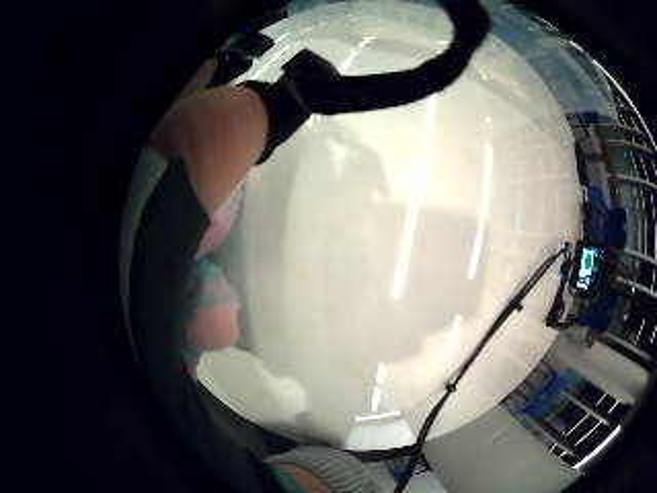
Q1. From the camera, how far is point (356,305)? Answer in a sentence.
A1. Point (356,305) lies at roughly 11.7cm from the camera.

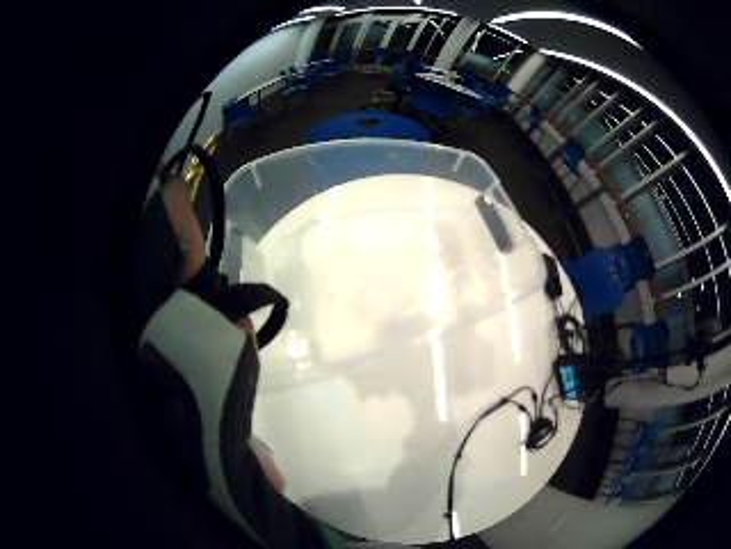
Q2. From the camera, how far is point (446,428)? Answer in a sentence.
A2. Point (446,428) lies at roughly 28.6cm from the camera.

